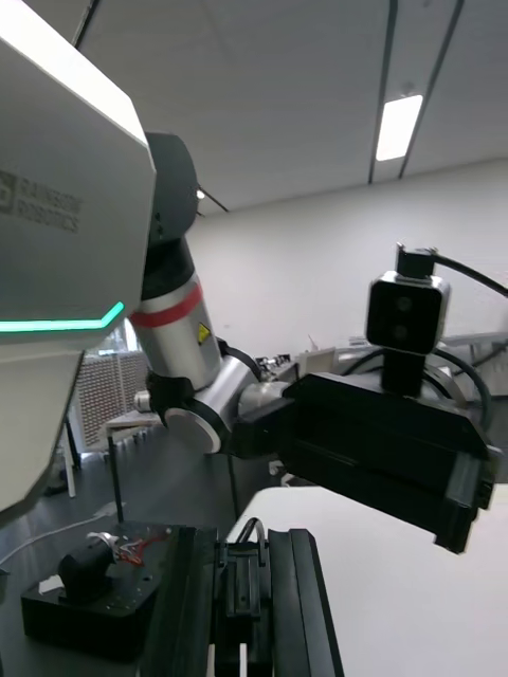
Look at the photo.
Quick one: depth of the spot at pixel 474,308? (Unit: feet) roughly 15.5 ft
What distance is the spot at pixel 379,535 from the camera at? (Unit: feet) roughly 2.7 ft
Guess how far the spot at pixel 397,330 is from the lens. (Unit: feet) roughly 0.8 ft
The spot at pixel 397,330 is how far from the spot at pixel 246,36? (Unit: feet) roughly 10.1 ft
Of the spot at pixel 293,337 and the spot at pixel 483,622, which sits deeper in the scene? the spot at pixel 293,337
